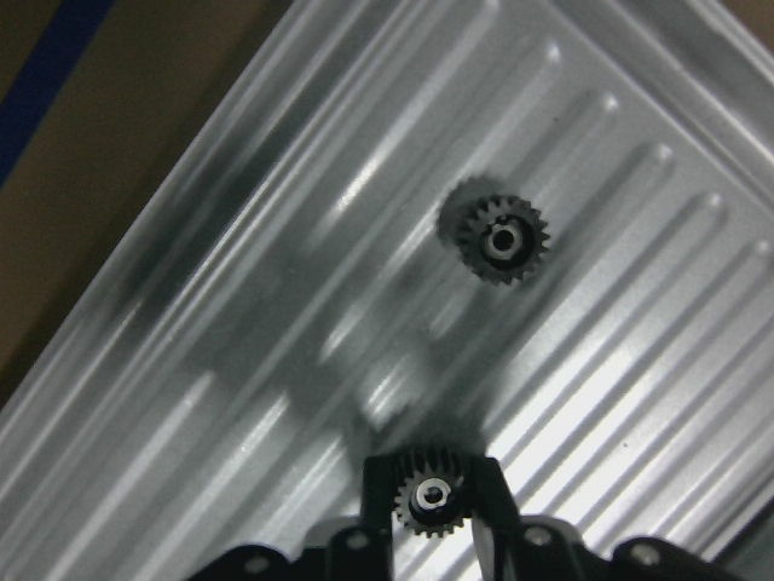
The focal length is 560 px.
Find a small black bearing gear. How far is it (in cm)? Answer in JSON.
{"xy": [431, 502], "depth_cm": 14.4}
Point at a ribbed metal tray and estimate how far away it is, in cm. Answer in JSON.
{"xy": [283, 326], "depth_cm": 14.4}
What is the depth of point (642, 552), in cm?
10.4
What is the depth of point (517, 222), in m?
0.132
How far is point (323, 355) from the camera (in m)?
0.146
